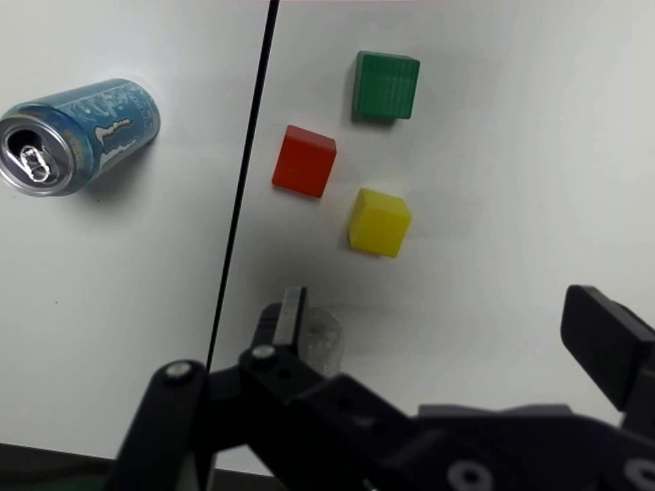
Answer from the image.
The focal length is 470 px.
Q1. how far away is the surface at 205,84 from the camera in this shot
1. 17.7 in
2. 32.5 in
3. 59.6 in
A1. 1.

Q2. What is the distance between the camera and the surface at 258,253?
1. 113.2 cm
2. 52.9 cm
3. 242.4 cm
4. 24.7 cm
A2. 2.

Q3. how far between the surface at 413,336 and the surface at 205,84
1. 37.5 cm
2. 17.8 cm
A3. 1.

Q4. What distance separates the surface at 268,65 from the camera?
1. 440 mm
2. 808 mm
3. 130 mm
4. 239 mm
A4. 1.

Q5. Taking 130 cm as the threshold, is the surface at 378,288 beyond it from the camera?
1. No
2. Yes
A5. 1.

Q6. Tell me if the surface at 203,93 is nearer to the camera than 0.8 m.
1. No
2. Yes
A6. 2.

